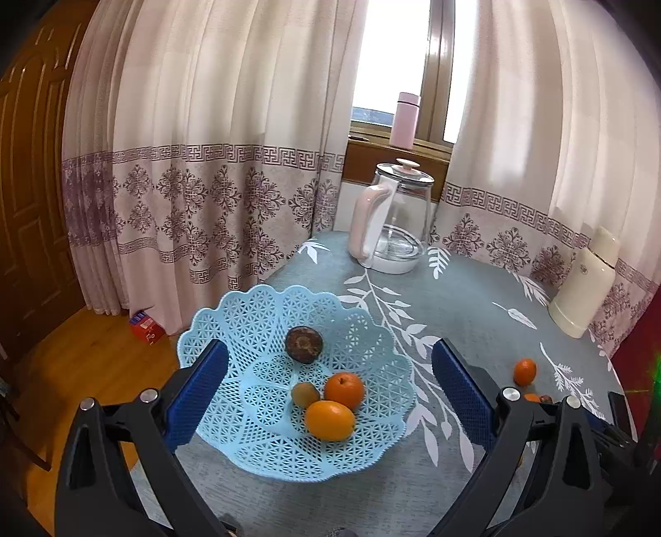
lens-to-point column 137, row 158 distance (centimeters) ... 74
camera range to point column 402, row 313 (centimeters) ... 37
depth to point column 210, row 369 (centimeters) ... 9
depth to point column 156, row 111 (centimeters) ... 59
